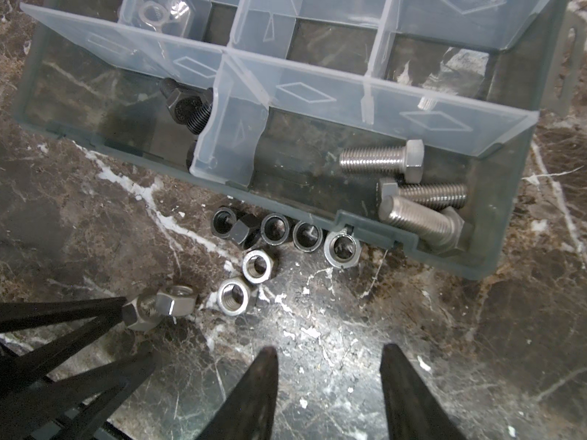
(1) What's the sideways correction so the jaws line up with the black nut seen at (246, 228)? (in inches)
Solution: 2.0 inches left
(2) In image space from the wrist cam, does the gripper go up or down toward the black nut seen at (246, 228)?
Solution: up
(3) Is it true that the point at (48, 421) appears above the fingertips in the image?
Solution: no
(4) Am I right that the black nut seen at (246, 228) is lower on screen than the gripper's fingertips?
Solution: no
